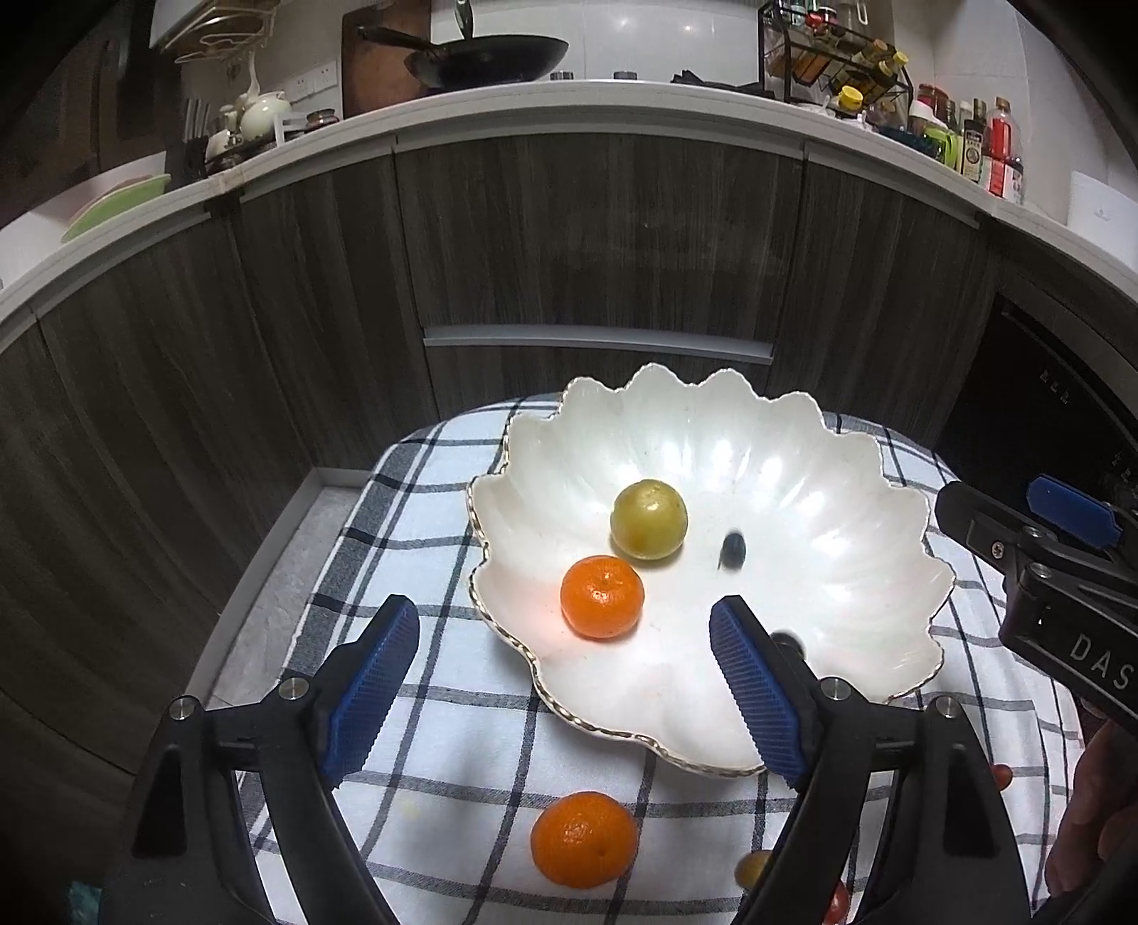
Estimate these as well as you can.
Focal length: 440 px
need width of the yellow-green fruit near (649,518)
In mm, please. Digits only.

46

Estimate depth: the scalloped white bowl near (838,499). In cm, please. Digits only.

27.0

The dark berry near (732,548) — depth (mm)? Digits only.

272

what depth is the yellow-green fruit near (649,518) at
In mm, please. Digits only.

244

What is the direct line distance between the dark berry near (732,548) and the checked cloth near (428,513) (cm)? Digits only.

21.3

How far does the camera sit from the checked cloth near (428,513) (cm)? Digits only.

30.4

